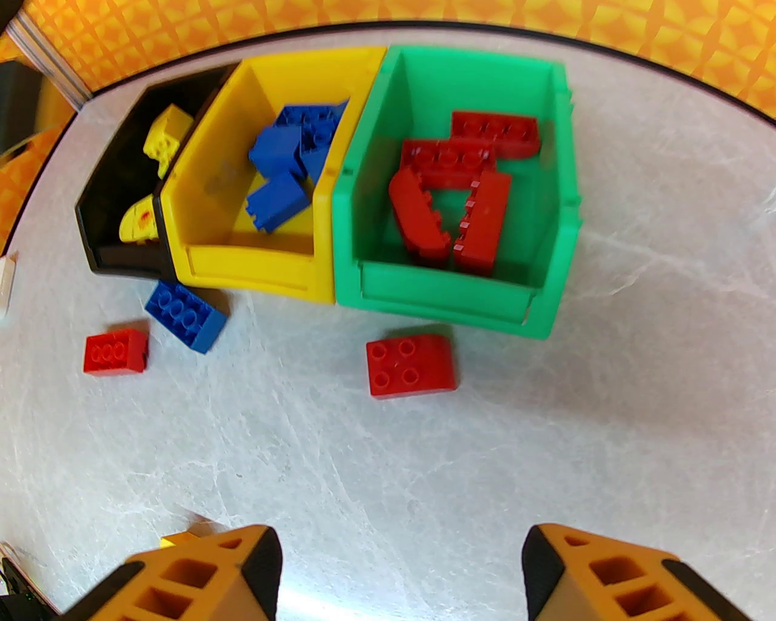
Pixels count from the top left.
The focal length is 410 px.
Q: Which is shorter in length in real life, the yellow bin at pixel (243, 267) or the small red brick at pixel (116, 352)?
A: The small red brick
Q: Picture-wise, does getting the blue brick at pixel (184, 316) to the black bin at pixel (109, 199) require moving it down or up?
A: Up
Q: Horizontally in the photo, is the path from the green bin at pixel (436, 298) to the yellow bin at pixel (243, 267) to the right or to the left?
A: Left
